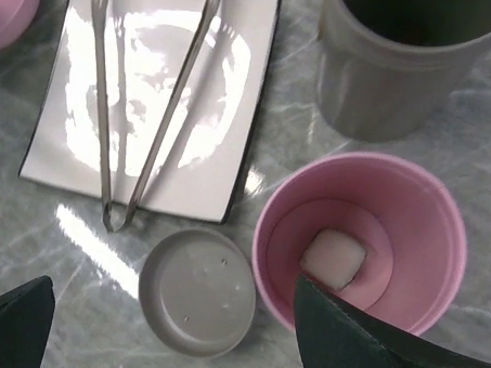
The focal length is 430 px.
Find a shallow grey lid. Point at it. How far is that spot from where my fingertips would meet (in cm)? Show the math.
Where the fingertips would meet: pixel (170, 287), depth: about 14.9 cm
Shallow grey lid: pixel (197, 292), depth: about 38.8 cm
Ahead = object depth - fingertip depth = 38.8 - 14.9 = 23.9 cm
Right of the fingertips: about 1.6 cm
Down from the fingertips: about 3.4 cm
Straight-line distance = sqrt(ahead^2 + right^2 + down^2) = sqrt(23.9^2 + 1.6^2 + 3.4^2) = 24.2 cm
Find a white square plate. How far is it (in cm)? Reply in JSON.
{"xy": [258, 43], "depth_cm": 38.2}
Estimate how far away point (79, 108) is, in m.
0.423
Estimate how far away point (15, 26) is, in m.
0.421
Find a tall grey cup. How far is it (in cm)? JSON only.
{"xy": [404, 53], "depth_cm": 22.2}
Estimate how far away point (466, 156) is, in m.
0.351
